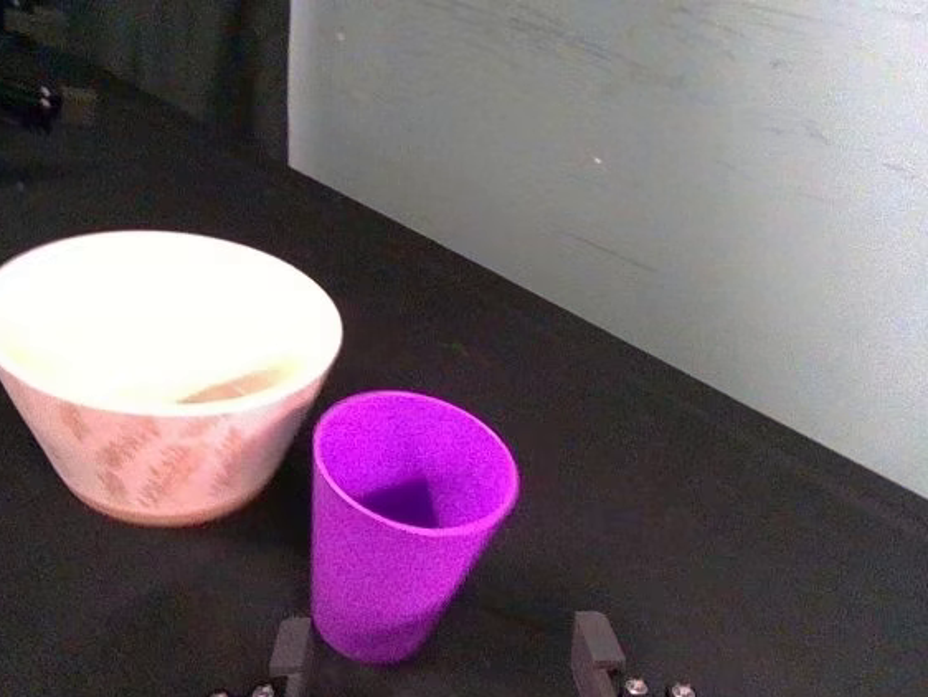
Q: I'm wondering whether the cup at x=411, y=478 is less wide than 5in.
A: yes
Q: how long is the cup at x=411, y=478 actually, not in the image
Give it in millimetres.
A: 93mm
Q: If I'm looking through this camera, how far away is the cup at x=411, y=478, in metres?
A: 0.242m
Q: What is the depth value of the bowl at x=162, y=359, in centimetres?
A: 31.7cm
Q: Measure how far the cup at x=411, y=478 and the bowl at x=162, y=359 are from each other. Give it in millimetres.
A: 150mm
